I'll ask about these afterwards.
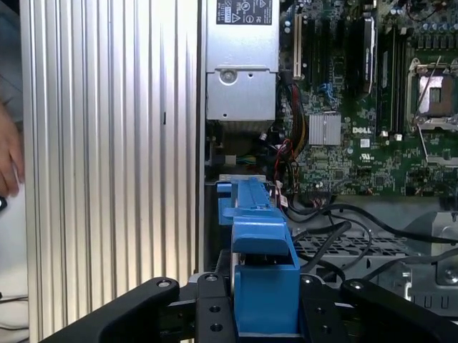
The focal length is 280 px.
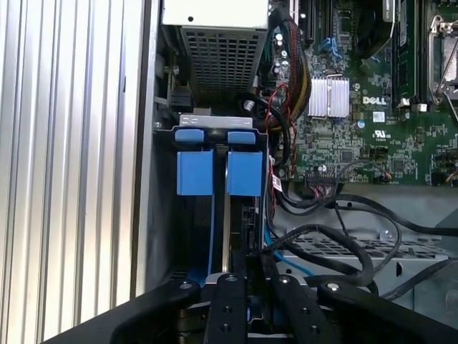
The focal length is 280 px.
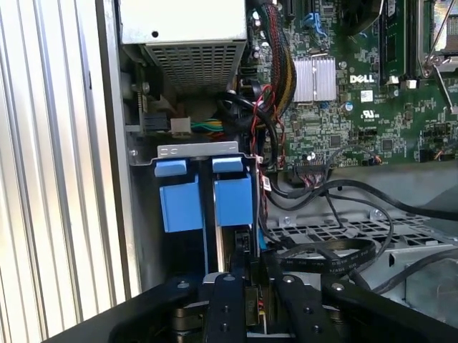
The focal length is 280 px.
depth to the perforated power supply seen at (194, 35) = 14.0 centimetres
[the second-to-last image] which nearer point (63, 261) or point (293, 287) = point (293, 287)
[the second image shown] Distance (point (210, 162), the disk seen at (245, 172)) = 2.2 centimetres
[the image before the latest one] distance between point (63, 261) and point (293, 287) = 29.9 centimetres
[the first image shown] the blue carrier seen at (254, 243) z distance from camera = 10.8 centimetres
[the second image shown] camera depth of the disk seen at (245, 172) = 16.8 centimetres
